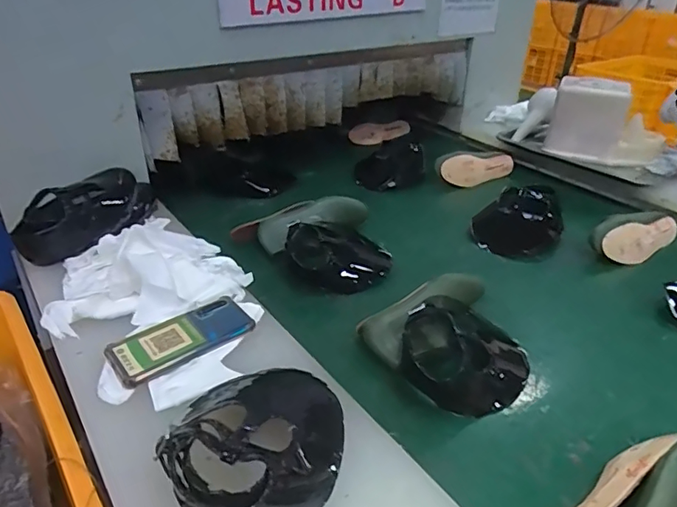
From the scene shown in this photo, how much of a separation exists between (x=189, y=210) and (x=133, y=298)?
366 millimetres

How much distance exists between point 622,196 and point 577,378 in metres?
0.56

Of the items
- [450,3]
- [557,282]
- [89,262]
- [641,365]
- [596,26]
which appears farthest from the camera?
[596,26]

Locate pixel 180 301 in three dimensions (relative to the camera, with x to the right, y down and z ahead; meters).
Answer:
(-0.205, 0.062, 0.659)

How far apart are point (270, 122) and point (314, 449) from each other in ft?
2.34

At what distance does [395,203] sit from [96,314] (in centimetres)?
68.1

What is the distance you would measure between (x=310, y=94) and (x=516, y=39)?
651 mm

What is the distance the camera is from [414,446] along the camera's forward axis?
0.54 meters

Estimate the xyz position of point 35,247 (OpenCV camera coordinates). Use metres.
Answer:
(-0.451, -0.009, 0.754)

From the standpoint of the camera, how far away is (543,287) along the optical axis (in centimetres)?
81.9

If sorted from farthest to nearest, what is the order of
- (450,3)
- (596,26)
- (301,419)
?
(596,26) > (450,3) > (301,419)

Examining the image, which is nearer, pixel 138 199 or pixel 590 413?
pixel 590 413

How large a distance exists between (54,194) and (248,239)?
1.005 ft

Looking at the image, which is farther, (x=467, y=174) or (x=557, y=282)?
(x=467, y=174)

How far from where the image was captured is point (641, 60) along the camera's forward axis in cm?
243.2

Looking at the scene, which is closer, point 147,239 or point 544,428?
point 544,428

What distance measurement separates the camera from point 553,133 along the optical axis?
115.9 cm

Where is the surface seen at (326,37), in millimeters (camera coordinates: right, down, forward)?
(-24, -421, 987)

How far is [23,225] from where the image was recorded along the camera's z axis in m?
0.74

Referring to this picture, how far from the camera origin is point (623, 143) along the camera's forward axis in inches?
43.44

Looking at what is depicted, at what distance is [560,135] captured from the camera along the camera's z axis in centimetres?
114.5

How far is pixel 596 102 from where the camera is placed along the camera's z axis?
108.1 cm

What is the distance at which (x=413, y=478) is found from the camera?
457 millimetres
